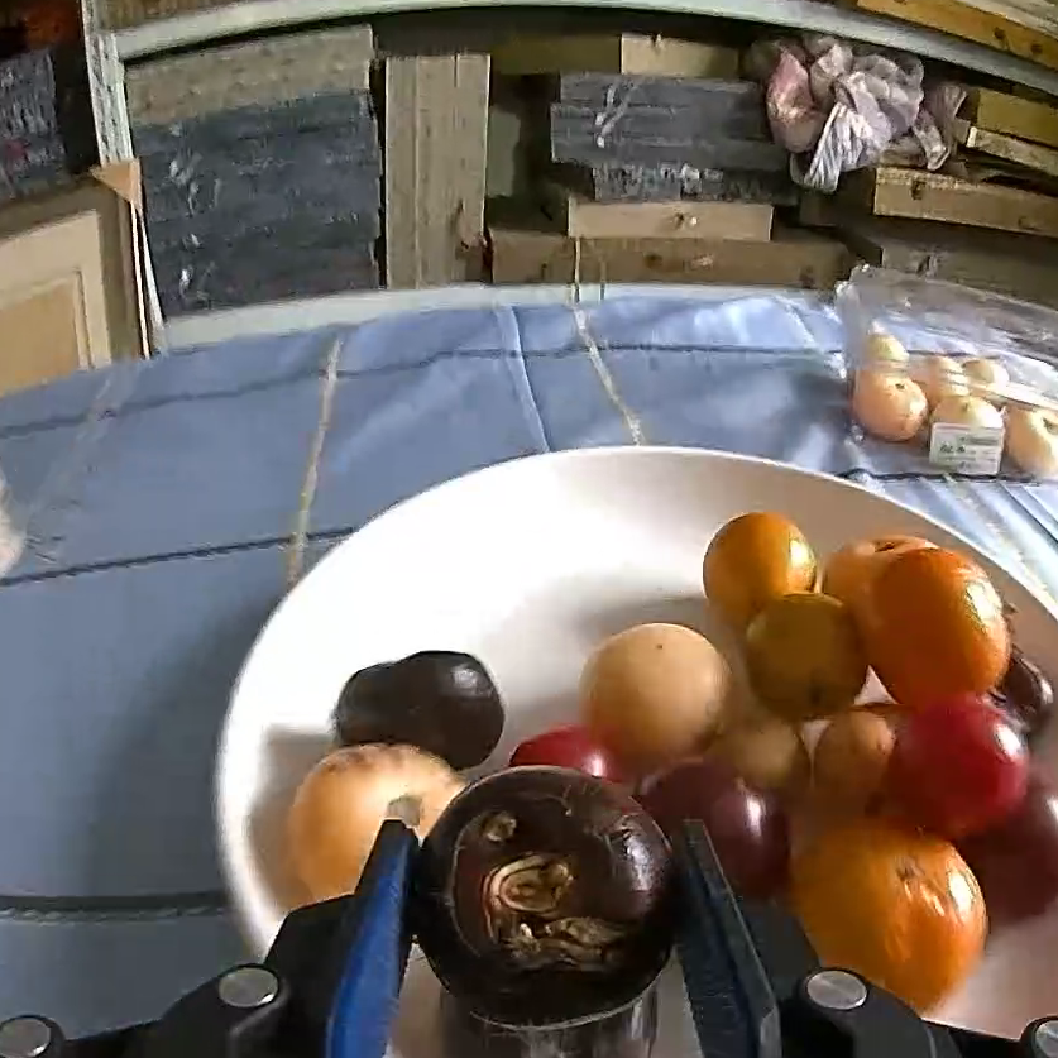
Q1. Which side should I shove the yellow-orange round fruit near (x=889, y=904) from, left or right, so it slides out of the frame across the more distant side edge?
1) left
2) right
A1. 2) right

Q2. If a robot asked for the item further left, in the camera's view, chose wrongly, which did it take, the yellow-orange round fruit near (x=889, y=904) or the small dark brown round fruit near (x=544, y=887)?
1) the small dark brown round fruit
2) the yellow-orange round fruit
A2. 2) the yellow-orange round fruit

